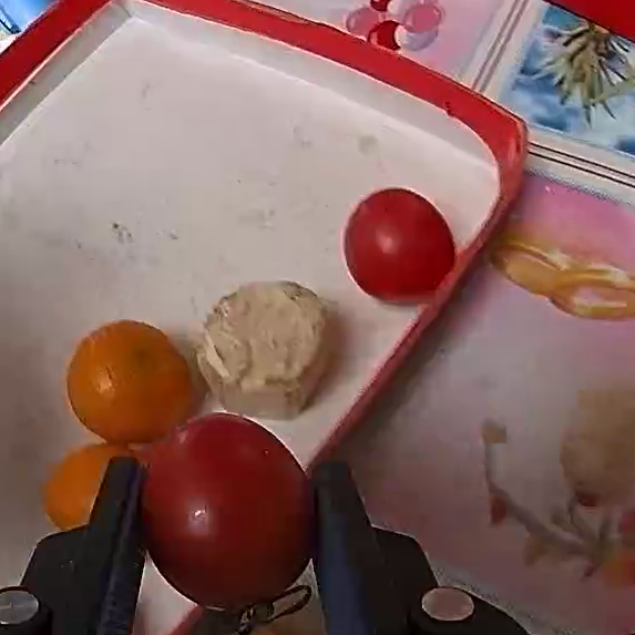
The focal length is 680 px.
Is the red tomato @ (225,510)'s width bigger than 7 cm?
no
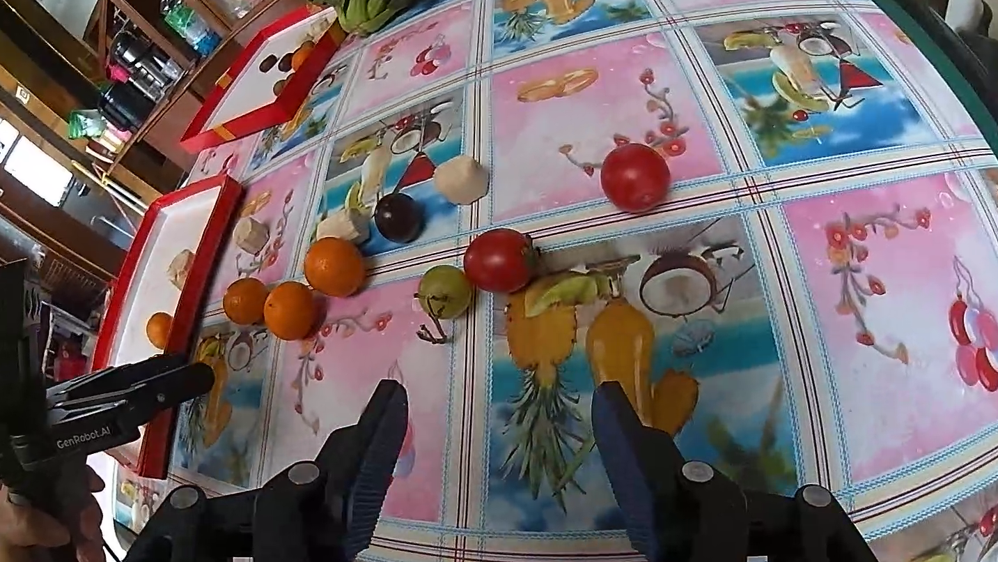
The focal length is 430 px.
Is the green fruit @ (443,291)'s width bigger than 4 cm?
no
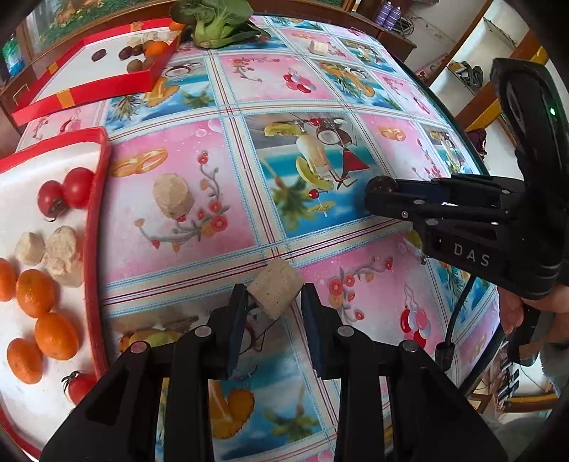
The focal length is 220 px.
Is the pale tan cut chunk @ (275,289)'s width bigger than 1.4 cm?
yes
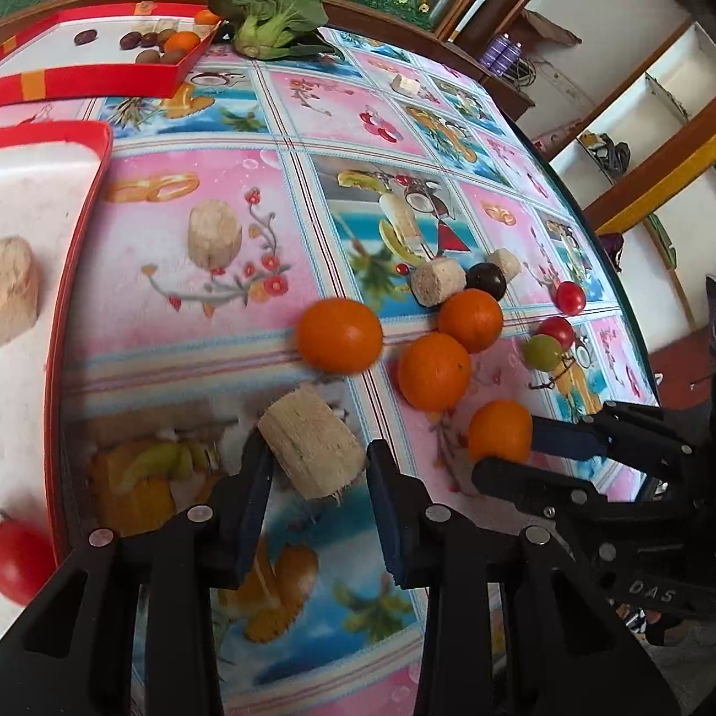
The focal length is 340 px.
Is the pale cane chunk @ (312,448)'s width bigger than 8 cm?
no
